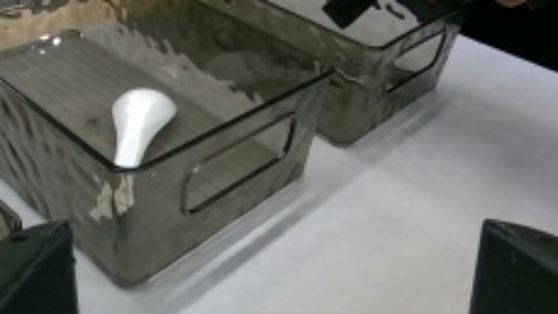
**Question:** width of the white spoon at x=137, y=125?
**Answer:** About 33 mm

**Question:** how far away is the white spoon at x=137, y=125 from the camera in this shot
**Answer:** About 335 mm

